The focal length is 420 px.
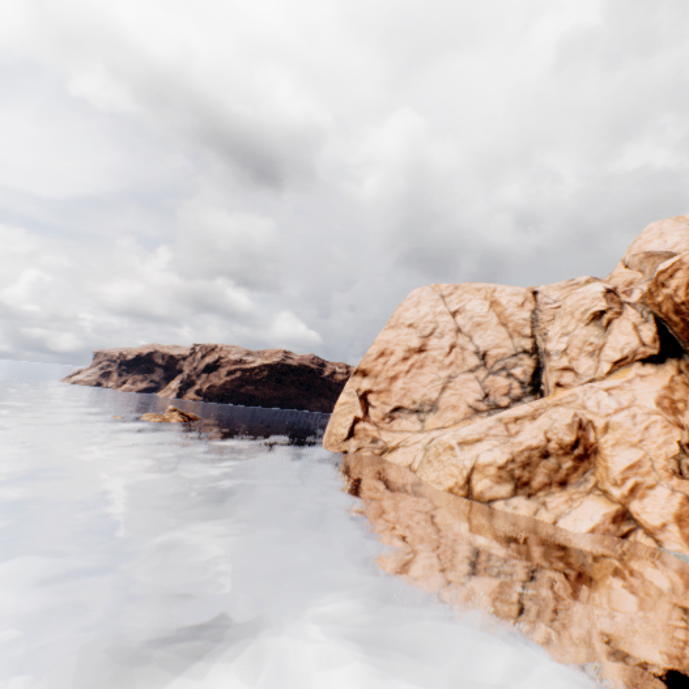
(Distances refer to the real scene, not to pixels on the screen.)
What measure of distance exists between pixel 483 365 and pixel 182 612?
52.7 m

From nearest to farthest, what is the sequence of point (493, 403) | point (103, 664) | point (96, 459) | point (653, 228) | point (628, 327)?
point (103, 664) < point (96, 459) < point (628, 327) < point (493, 403) < point (653, 228)

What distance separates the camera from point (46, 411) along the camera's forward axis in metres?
66.8

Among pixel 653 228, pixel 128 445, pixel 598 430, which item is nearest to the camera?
pixel 598 430

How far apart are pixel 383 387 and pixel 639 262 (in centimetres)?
4206

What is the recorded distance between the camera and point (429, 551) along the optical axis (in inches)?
924

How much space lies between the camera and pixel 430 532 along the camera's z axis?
26404 mm

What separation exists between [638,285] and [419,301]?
32.1 meters

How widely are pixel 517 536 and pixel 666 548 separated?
9.86 m

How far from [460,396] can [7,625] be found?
172 ft

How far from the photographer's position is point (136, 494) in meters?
29.3

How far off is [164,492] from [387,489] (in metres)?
17.4

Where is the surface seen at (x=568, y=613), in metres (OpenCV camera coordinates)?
(9.49, 11.34, 17.73)

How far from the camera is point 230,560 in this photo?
2052 centimetres

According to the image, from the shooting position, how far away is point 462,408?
190ft

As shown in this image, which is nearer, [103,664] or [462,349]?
[103,664]

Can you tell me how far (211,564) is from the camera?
1998 cm

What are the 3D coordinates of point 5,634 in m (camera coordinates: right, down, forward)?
(-10.45, 8.99, 14.14)

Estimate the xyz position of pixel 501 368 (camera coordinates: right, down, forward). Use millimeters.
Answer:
(22836, 3370, 59403)

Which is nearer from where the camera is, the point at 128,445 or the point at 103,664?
the point at 103,664

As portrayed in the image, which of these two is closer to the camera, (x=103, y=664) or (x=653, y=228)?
(x=103, y=664)

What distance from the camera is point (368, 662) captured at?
1390 centimetres

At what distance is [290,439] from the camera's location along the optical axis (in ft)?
196
